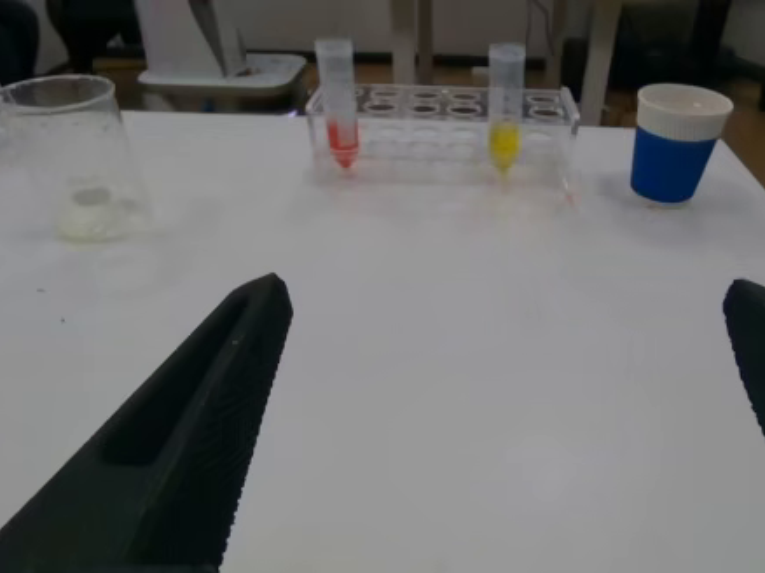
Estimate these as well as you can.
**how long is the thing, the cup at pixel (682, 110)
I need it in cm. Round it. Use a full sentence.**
The overall length of the cup at pixel (682, 110) works out to 10 cm.

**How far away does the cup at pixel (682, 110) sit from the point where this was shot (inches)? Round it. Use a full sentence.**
The cup at pixel (682, 110) has a depth from the camera of 18 in.

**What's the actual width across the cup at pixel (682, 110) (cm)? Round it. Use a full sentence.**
A gripper closing on the cup at pixel (682, 110) needs an opening of about 7 cm.

